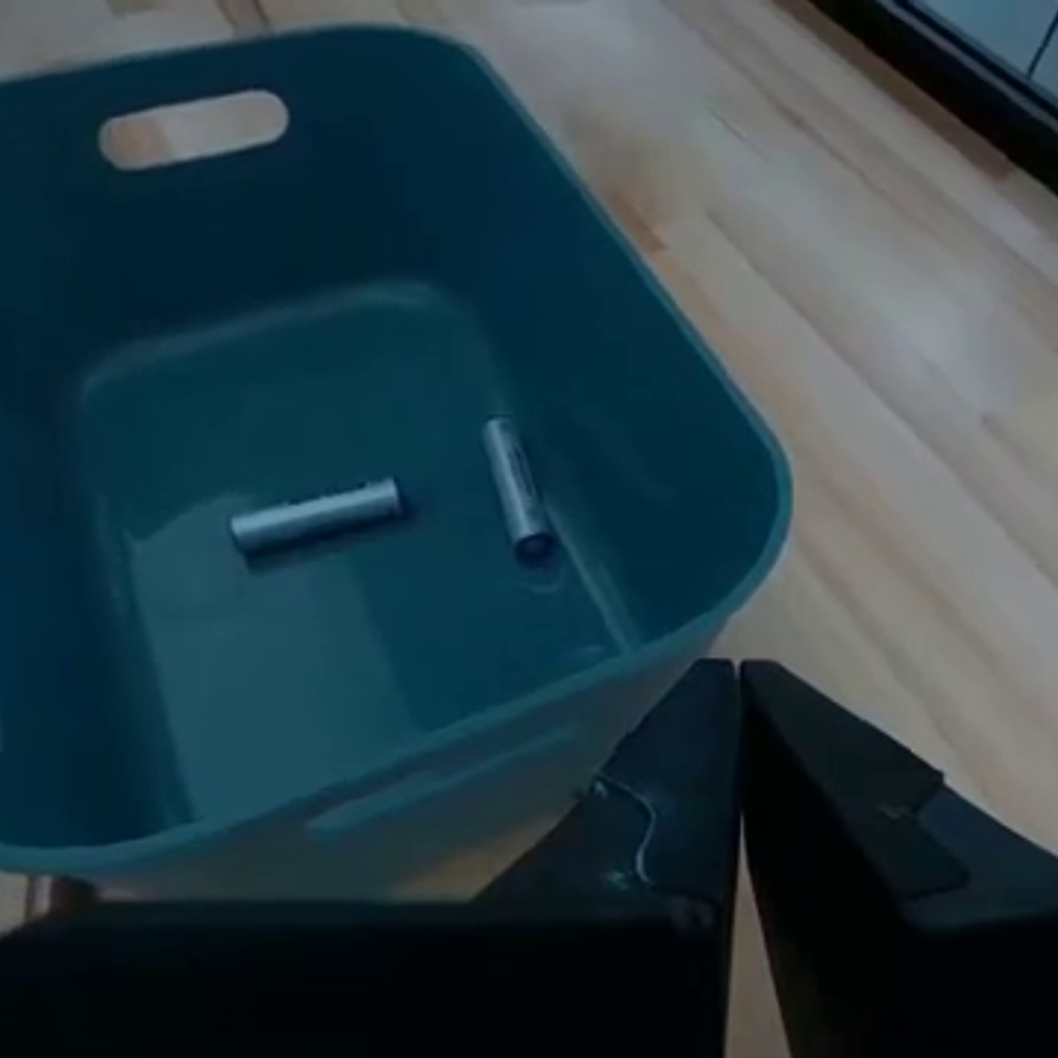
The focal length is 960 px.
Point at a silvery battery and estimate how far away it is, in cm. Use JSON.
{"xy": [292, 524], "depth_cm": 24.3}
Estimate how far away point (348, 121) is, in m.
0.264
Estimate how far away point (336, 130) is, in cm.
26.5
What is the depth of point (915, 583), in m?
0.253
